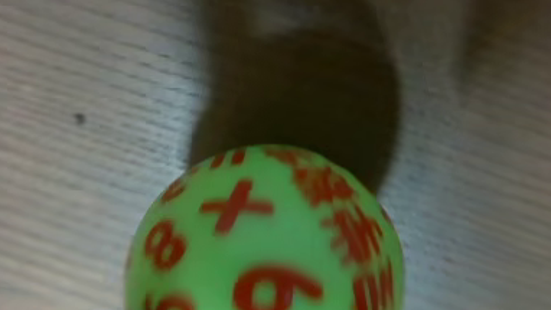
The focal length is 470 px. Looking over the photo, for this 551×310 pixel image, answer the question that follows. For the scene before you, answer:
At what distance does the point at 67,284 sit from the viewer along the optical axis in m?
0.17

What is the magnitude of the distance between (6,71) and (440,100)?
0.393ft

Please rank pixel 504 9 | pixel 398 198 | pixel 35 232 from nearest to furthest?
pixel 504 9 < pixel 398 198 < pixel 35 232

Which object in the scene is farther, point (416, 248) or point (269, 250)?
point (416, 248)

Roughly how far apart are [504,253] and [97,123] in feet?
0.42

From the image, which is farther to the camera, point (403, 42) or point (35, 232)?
point (35, 232)

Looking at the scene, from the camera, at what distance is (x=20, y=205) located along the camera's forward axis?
155mm

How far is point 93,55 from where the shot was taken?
12.9 cm

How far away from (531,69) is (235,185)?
3.18 inches

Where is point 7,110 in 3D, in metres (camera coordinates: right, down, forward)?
(-0.078, -0.013, 0.139)

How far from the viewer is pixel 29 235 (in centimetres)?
16.1

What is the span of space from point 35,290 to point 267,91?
4.68 inches

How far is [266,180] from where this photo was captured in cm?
9.2

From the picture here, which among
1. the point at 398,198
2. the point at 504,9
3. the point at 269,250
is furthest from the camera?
the point at 398,198

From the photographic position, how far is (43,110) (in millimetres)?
138

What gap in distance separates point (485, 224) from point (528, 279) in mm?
27

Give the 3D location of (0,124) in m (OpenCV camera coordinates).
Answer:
(-0.082, -0.009, 0.142)

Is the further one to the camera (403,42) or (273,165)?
(403,42)

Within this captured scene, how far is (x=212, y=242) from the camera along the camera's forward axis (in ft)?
0.28

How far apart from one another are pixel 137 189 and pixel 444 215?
0.09 m

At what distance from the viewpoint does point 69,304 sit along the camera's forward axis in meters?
0.17

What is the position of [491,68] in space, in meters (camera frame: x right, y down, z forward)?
(0.054, -0.022, 0.117)

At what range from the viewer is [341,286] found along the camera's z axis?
0.276 feet
